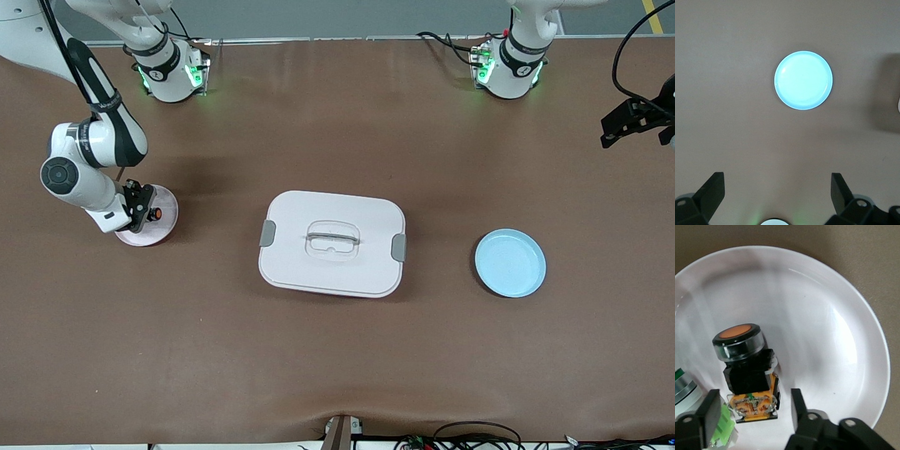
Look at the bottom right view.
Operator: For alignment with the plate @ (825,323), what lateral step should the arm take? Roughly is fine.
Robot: right: 5 cm
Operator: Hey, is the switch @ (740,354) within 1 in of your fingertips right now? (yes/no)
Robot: no
